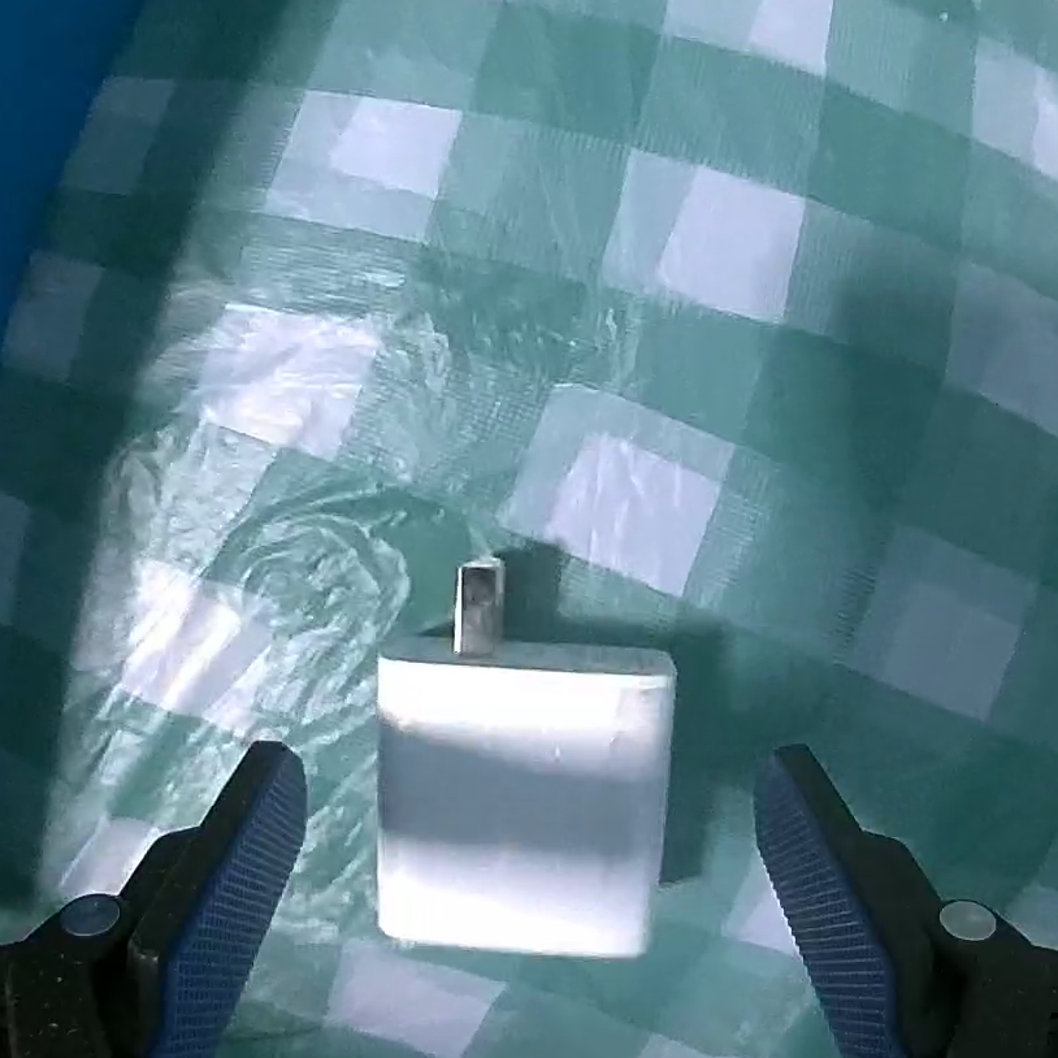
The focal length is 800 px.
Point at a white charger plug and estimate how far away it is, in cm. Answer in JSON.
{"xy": [517, 793], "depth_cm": 12.1}
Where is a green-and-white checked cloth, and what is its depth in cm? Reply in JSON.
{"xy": [823, 234], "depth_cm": 13.8}
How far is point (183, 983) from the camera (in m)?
0.07
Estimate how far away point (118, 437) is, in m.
0.15
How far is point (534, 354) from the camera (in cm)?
14.3
